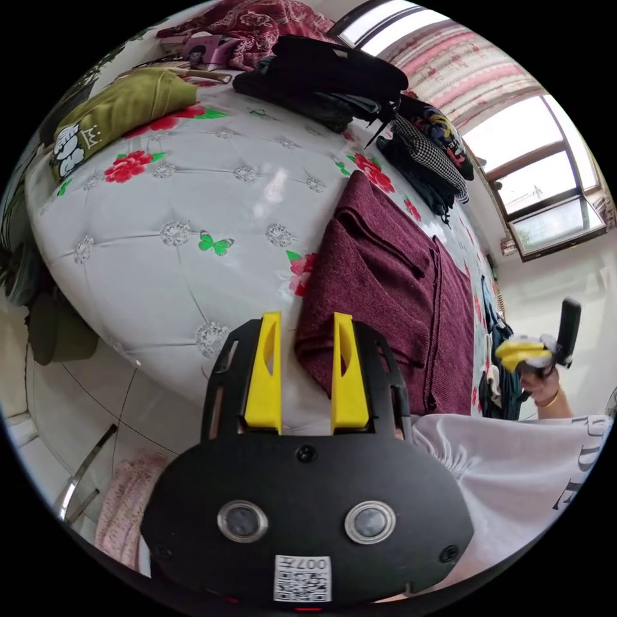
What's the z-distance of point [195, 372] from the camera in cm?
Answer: 17.1
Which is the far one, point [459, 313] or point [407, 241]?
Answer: point [459, 313]
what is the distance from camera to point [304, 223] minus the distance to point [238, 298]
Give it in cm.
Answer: 7.6
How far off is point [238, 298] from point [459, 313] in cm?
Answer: 70.0
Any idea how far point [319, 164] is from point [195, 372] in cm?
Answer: 48.0
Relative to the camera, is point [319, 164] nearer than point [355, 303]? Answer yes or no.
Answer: no
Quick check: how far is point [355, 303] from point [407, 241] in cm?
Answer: 27.5
